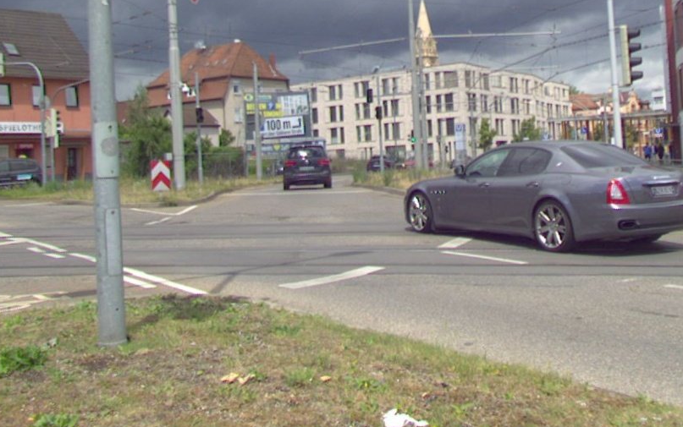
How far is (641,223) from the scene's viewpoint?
9.65 metres

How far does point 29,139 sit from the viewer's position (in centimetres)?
4920

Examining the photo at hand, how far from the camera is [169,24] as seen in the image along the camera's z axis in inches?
1099

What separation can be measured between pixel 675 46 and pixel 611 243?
5454 cm

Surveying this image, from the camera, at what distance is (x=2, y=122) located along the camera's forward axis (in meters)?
49.0

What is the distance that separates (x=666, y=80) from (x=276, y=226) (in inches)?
2351

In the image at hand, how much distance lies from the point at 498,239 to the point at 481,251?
32 cm

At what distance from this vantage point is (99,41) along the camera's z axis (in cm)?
509

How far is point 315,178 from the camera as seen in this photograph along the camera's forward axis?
96.3ft

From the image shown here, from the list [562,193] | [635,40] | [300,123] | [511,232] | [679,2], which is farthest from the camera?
[300,123]

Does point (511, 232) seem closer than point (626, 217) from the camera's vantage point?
No

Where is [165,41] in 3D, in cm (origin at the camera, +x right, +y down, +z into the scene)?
(-585, -559, 2791)

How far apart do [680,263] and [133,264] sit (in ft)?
23.1

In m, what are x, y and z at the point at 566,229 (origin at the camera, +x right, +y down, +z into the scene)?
(2.82, 0.19, 10.56)

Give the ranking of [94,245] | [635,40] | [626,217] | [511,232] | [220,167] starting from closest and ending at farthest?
[626,217] → [511,232] → [94,245] → [635,40] → [220,167]

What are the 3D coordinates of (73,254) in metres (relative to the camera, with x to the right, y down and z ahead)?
(-3.99, 0.58, 12.92)

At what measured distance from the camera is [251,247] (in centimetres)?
1323

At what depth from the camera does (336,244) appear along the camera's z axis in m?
13.1

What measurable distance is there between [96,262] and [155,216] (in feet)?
33.6

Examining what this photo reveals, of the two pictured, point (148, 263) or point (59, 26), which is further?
point (59, 26)

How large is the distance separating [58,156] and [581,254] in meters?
45.8

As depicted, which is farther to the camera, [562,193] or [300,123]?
[300,123]

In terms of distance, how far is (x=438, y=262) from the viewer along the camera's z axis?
11.0 metres
